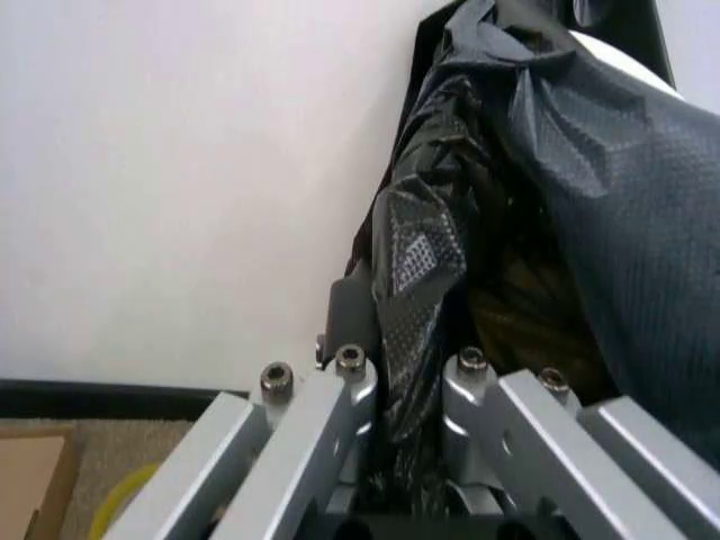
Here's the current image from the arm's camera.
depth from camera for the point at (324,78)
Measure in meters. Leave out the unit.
0.360

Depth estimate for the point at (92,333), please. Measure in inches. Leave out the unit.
17.8

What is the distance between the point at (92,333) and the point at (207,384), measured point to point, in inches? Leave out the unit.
5.9

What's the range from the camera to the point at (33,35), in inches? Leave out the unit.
12.1

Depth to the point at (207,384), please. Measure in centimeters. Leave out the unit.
52.1

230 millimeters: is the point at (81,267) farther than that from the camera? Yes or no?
yes

